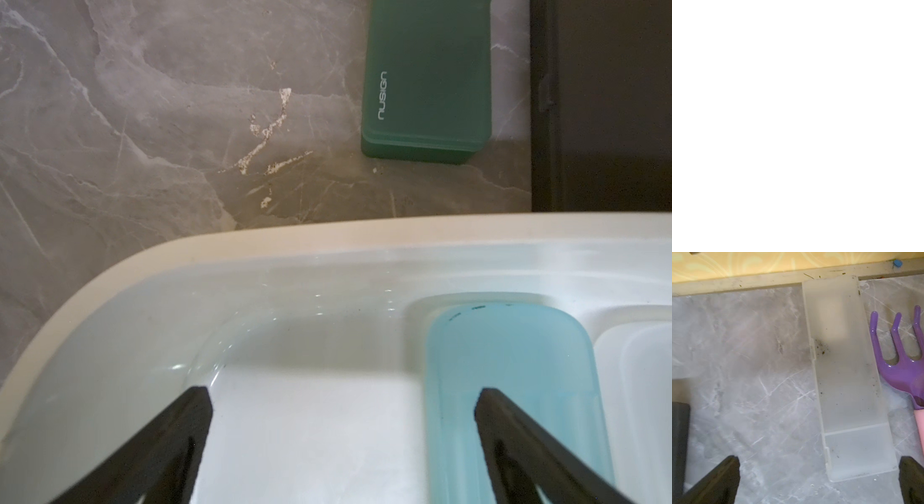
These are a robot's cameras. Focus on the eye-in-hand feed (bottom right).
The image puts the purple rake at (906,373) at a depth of 8in.
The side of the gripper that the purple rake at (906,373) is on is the right.
